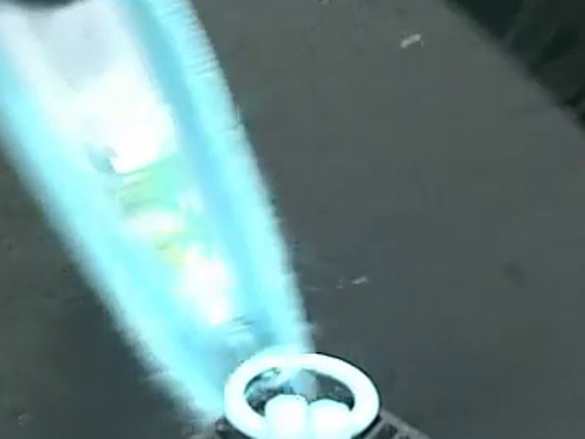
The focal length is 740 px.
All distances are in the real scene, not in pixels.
Euclidean pixel [108, 418]–pixel [41, 393]:
2.8 centimetres
d(pixel [366, 154], pixel [539, 256]):
10.9 centimetres
depth of pixel [222, 349]:
15.9 centimetres
depth at pixel [108, 418]:
30.2 centimetres
pixel [69, 38] observed depth:
15.8 centimetres
pixel [366, 154] distance to camera:
39.8 centimetres
